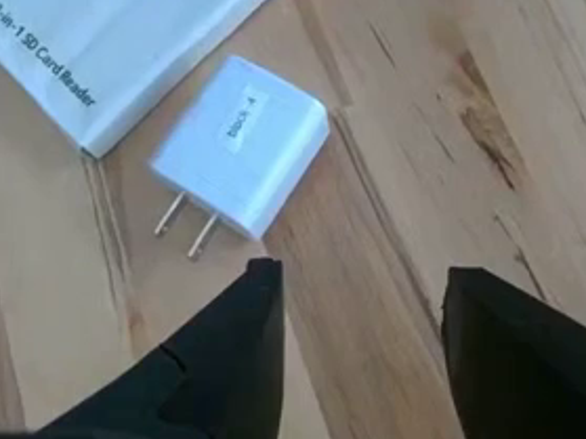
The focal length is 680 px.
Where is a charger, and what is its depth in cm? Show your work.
Pixel: (244, 141)
Endpoints: (175, 127), (284, 199)
Span in the image = sqrt((284 - 175)**2 + (199 - 127)**2) = 131 px
Actual span ~ 3.9 cm
Depth = focal length * actual span / span in the image = 680 * 3.9 / 131 = 20.2 cm
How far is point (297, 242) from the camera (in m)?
0.219
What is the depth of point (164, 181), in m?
0.208
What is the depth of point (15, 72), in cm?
23.1
